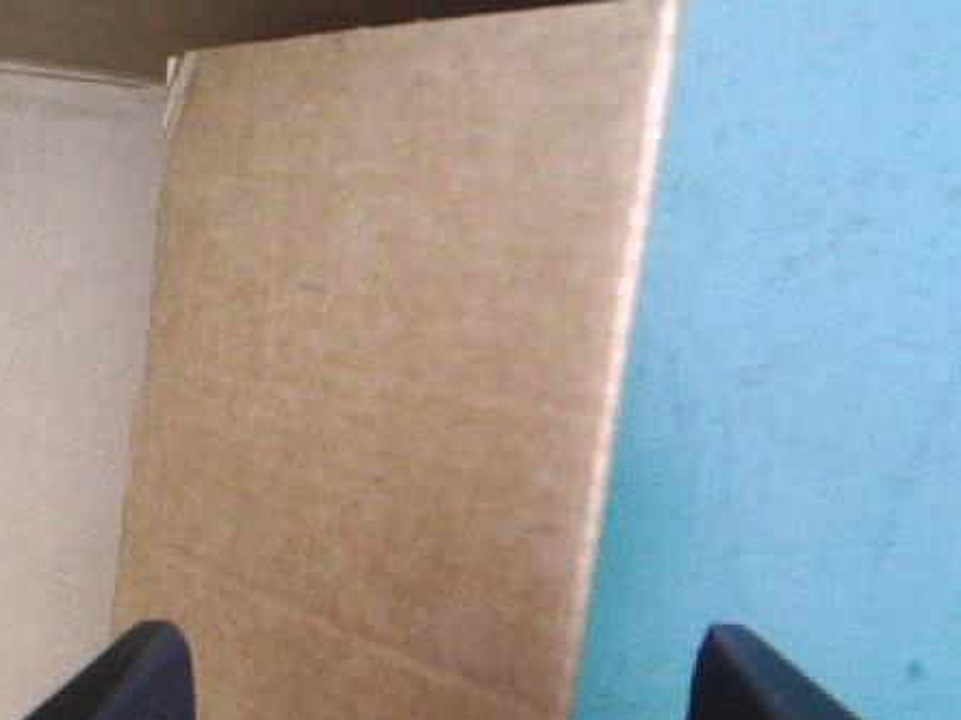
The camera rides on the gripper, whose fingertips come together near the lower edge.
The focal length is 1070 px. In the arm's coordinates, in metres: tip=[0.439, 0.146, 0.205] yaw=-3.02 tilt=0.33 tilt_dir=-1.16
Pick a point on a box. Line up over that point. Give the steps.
Box: pixel (237, 350)
Spot straight below the gripper: (448, 656)
Error right in the image ~ -0.038 m
Error up in the image ~ 0.040 m
Image right, in the arm's axes = (cos(yaw), sin(yaw)) = (cos(-3.02), sin(-3.02)) = (-0.993, -0.121)
Image up, in the arm's axes = (-sin(yaw), cos(yaw)) = (0.121, -0.993)
Move = error right * image right + error up * image up = -0.038 * (-0.993, -0.121) + 0.040 * (0.121, -0.993) = (0.043, -0.035) m
Target = tip + move = (0.439, 0.146) + (0.043, -0.035) = (0.482, 0.111) m
Length of the move = sqrt(0.043**2 + (-0.035)**2) = 0.055 m
Already lined up (within 0.02 m)? 0.055 >= 0.02, so no
